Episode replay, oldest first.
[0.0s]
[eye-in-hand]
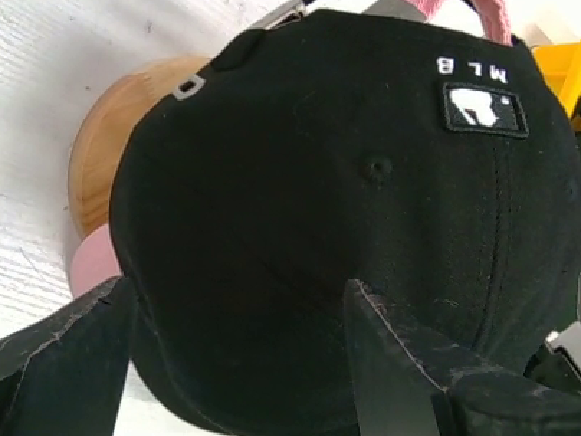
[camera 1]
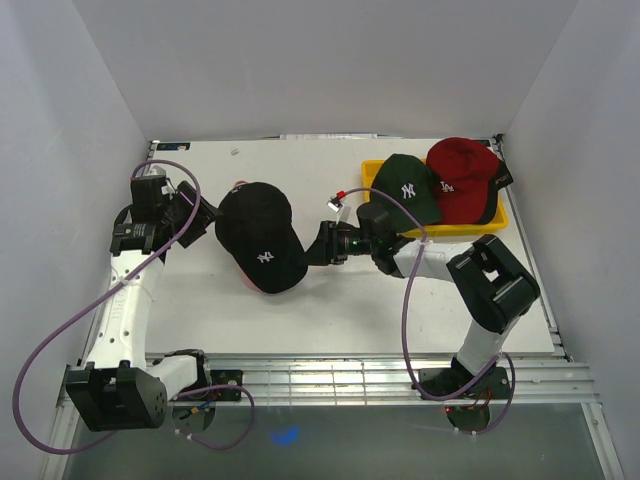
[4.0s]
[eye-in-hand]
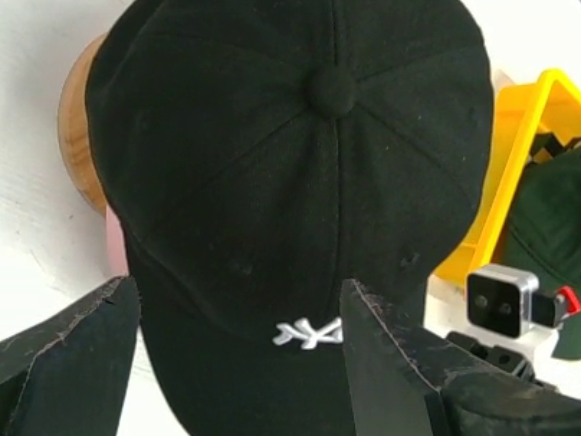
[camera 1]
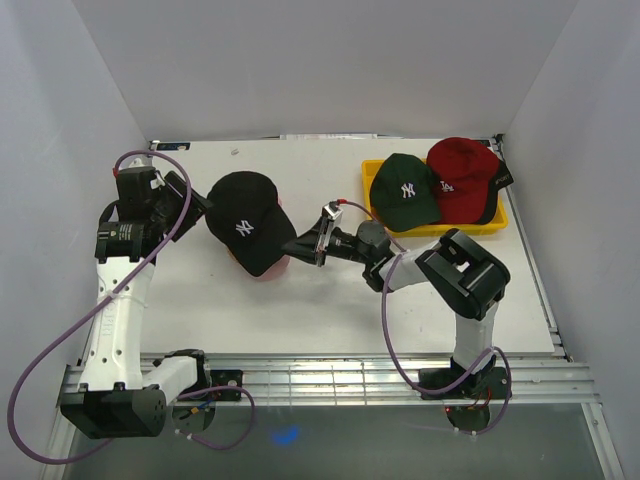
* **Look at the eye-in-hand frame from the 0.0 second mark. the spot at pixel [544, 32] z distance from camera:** 0.57 m
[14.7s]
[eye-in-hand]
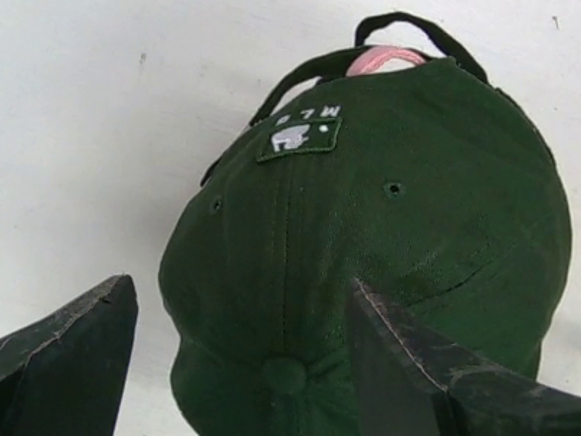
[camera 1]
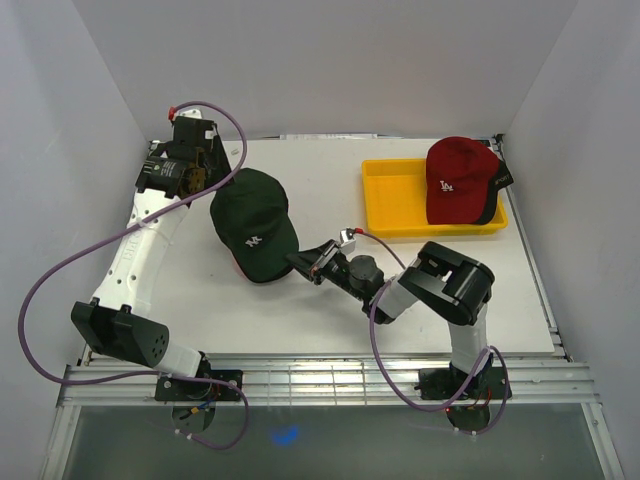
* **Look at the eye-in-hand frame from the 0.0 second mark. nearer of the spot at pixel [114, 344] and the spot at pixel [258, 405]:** the spot at pixel [114, 344]
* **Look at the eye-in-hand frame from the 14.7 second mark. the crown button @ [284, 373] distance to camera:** 0.17 m
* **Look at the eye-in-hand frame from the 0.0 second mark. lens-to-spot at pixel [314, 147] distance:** 0.16 m
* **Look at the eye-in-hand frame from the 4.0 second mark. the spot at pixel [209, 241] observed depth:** 0.21 m
